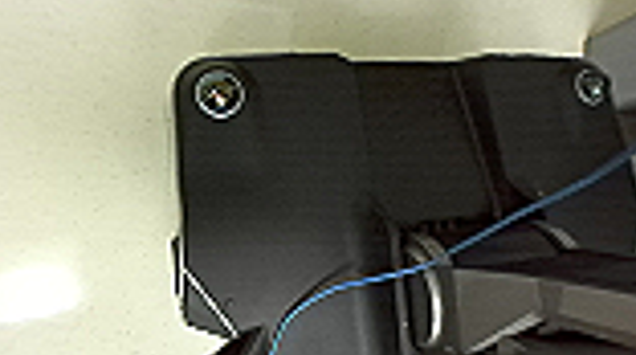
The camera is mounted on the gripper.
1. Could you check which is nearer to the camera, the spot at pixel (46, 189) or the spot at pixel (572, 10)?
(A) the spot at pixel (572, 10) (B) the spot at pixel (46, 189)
(B) the spot at pixel (46, 189)
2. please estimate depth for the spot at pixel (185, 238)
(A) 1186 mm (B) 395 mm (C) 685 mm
(B) 395 mm
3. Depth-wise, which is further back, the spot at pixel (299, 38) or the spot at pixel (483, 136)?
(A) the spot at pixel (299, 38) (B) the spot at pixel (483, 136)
(A) the spot at pixel (299, 38)
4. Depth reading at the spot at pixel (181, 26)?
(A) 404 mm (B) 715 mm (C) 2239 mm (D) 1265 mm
(B) 715 mm
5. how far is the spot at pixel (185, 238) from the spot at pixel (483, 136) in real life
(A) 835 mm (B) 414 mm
(B) 414 mm
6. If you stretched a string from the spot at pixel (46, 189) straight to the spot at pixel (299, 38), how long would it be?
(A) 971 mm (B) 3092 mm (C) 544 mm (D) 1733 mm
(C) 544 mm
